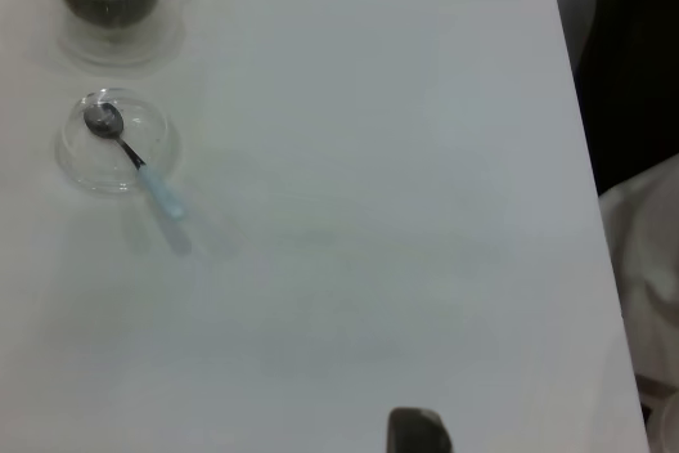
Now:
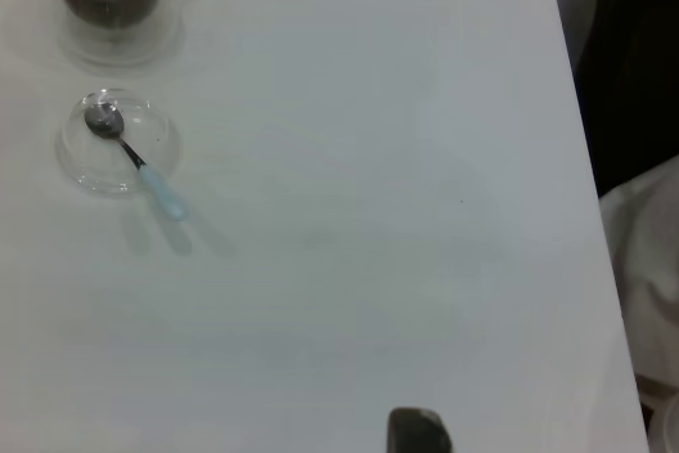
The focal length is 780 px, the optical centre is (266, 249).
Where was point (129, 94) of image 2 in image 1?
[128, 94]
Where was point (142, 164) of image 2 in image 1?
[141, 164]
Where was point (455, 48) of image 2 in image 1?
[455, 48]
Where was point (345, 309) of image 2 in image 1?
[344, 309]
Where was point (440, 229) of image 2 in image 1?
[439, 229]
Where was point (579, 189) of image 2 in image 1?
[579, 189]
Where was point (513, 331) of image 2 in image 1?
[513, 331]
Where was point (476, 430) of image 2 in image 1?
[475, 430]
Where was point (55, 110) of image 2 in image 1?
[55, 109]
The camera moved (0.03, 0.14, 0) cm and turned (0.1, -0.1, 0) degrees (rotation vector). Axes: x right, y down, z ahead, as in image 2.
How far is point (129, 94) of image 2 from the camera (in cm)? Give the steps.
Same point in image 1: (128, 94)
Lens distortion: small
Without the rotation = (128, 94) rotated by (-0.1, 0.1, 0) degrees = (129, 95)
Parallax in y = 95 - 94 = 1 px, too small to triangulate
Estimated depth ≈ 60.4 cm
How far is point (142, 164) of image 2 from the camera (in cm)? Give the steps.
Same point in image 1: (141, 164)
Lens distortion: small
Without the rotation = (141, 164) rotated by (-0.1, 0.1, 0) degrees = (142, 165)
Parallax in y = 165 - 164 = 1 px, too small to triangulate
Estimated depth ≈ 56.5 cm
